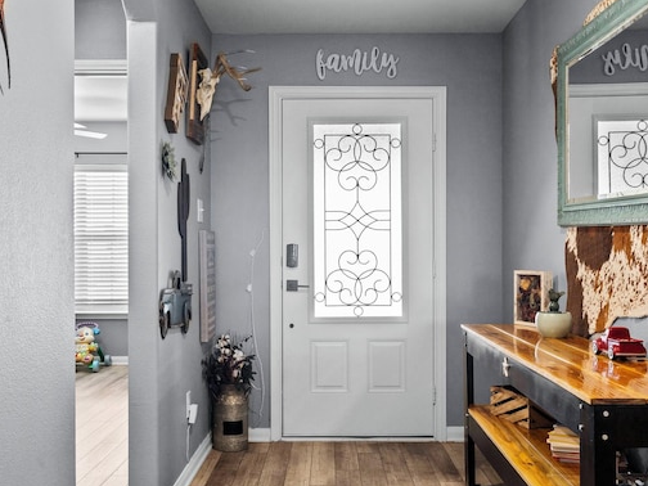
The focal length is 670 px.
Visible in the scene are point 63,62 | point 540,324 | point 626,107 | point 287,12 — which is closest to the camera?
point 63,62

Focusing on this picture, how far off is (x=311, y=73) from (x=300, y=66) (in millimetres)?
88

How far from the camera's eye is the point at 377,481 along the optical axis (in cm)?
347

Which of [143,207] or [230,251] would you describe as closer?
[143,207]

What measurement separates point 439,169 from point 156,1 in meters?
2.04

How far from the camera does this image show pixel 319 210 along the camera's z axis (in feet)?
13.9

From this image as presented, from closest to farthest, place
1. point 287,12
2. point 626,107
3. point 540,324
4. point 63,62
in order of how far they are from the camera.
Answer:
point 63,62
point 626,107
point 540,324
point 287,12

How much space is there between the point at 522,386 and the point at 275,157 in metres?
2.39

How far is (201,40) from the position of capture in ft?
12.8

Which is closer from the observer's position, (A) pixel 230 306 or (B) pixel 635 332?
(B) pixel 635 332

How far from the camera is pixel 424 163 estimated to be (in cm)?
422

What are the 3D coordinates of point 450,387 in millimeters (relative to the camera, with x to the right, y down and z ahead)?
(802, 916, 4233)

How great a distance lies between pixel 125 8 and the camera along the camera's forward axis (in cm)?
285

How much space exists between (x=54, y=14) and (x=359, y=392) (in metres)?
3.07

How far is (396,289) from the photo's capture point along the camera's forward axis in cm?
422

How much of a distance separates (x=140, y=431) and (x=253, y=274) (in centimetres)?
152

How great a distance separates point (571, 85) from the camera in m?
2.96

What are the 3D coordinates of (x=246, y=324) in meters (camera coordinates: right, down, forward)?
(-0.49, 0.52, 4.24)

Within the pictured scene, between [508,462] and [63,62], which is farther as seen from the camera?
[508,462]

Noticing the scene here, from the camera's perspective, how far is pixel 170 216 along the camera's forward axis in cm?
314

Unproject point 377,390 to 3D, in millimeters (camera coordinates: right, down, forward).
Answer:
(337, 931, 4226)

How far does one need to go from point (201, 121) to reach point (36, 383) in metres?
2.40

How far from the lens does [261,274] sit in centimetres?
424
